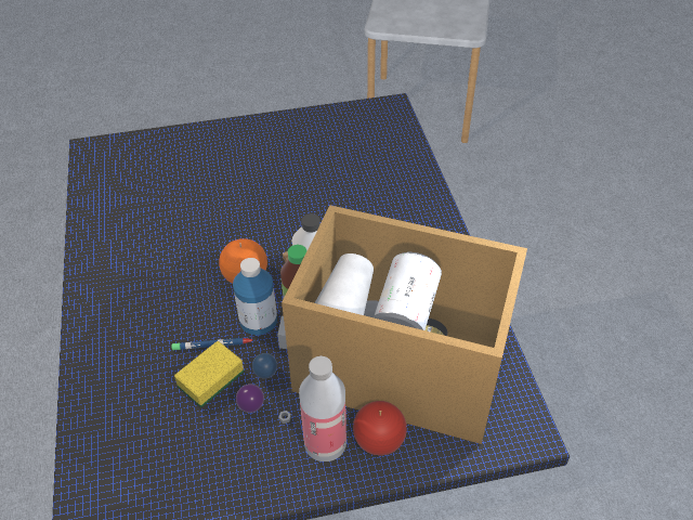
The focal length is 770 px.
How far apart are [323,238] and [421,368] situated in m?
0.239

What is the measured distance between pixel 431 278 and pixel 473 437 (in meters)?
0.246

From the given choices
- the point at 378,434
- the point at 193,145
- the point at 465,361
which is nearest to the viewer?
the point at 465,361

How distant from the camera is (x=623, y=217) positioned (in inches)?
109.22

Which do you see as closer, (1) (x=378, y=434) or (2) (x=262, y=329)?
(1) (x=378, y=434)

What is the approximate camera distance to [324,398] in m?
1.014

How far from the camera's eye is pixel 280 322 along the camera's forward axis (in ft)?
4.100

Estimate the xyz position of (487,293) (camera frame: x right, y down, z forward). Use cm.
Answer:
(21.7, 5.1, 118.1)

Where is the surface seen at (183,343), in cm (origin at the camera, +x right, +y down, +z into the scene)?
(-26.6, 13.7, 125.6)

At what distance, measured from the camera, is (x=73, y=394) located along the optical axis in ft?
3.957

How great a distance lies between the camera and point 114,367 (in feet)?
4.067

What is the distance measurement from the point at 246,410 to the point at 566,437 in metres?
1.313

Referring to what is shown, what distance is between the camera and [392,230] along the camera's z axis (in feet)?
3.768

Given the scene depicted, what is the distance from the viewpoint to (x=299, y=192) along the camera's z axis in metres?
1.515

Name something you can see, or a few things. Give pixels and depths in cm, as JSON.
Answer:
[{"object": "bottle", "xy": [255, 298], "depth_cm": 121.1}, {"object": "ball", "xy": [249, 398], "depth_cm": 115.2}, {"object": "pen", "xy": [210, 343], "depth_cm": 125.7}]

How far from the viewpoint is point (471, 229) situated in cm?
274.2

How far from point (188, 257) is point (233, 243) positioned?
124mm
